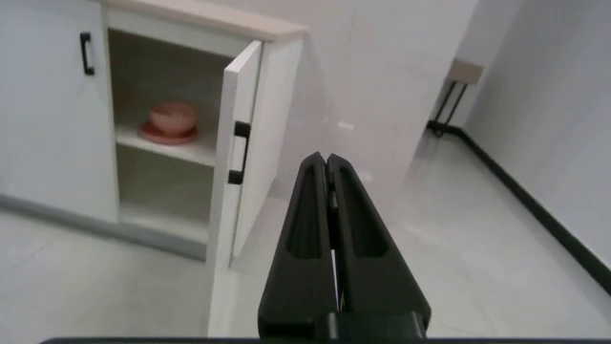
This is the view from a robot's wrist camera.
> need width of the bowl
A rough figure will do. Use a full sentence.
To fit around the bowl, the fingers should spread 14 cm.
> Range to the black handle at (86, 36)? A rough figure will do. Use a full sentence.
The distance between the lens and the black handle at (86, 36) is 77 cm.
